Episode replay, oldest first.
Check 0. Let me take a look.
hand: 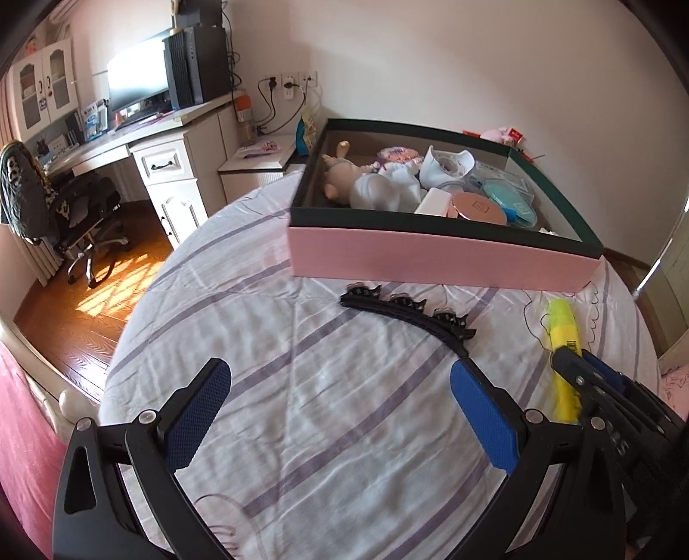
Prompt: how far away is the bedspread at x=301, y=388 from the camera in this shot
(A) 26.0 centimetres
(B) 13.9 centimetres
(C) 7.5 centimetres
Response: B

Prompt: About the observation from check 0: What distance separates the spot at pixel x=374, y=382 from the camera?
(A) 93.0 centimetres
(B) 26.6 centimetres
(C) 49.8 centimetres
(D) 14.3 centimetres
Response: D

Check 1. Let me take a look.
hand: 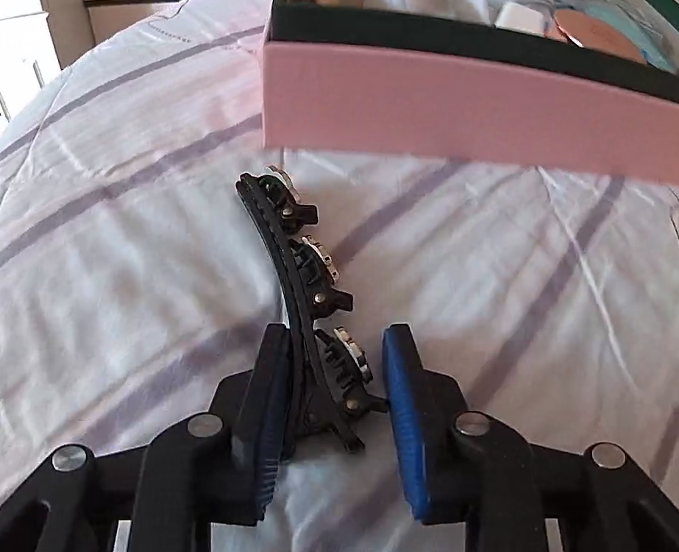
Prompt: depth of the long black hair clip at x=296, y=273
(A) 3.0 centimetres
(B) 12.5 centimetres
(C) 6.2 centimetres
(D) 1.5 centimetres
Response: B

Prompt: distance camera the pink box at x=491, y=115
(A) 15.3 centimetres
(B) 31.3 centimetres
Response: A

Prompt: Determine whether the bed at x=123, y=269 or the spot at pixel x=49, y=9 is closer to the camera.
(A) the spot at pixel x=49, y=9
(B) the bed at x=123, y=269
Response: B

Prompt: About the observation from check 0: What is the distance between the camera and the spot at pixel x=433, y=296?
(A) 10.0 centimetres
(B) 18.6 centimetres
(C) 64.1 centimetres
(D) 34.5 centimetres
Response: B

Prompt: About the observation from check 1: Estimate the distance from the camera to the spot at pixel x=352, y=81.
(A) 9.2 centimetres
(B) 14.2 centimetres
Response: B

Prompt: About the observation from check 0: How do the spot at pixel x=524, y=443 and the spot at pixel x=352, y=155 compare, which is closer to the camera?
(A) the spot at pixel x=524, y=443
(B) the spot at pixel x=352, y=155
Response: A

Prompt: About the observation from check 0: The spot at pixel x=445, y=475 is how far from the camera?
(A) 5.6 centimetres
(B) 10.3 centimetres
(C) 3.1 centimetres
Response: B

